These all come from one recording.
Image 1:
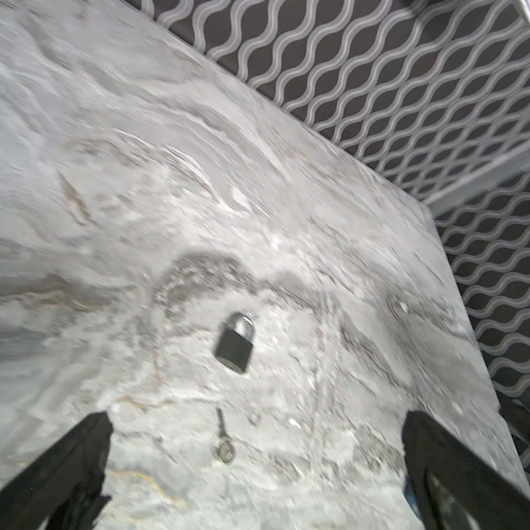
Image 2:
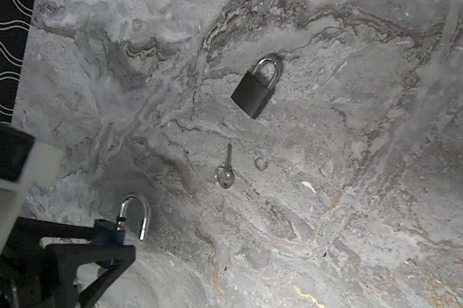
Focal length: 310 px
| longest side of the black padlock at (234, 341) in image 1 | 5.5 cm |
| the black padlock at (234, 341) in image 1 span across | 3.5 cm |
